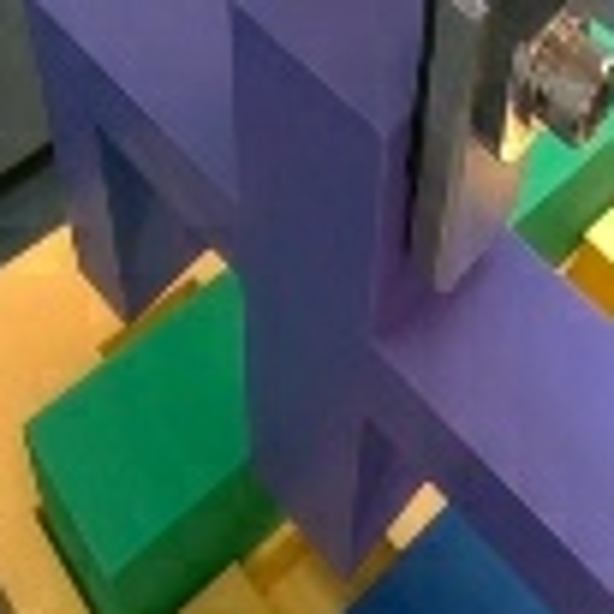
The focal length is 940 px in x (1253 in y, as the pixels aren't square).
viewer distance to point (336, 50) (mm): 127
point (205, 20) to point (32, 587) straight line (mm): 111
extra camera distance point (32, 587) compared to point (205, 20) (mm): 42
point (104, 32) distance from viewpoint (mm): 180
point (122, 229) depth from viewpoint (mm): 211
real distance point (414, 265) to point (336, 50) (mm): 30
point (414, 265) camera depth (mm): 144
depth at point (229, 432) (mm): 214
